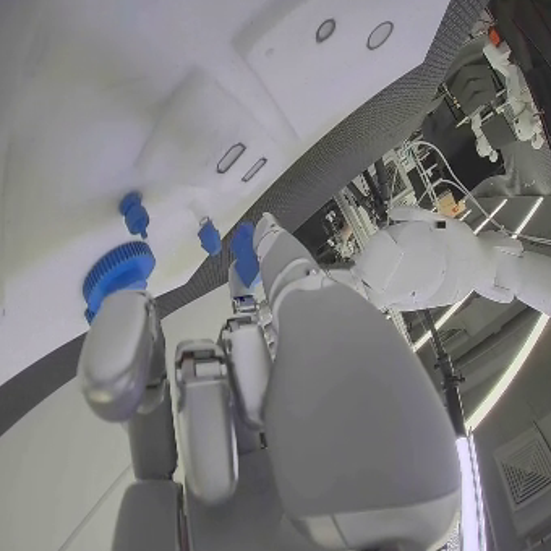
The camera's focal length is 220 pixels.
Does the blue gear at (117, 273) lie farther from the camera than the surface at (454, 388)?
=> no
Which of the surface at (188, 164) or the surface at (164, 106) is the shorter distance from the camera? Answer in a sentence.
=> Pretty sure it's the surface at (164, 106).
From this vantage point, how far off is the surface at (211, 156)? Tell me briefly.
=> Depth: 0.137 m.
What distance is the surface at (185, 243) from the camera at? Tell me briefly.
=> 0.221 m.
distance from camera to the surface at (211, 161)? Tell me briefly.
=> Depth: 0.142 m.
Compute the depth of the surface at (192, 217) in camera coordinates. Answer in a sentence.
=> It's roughly 0.189 m from the lens.
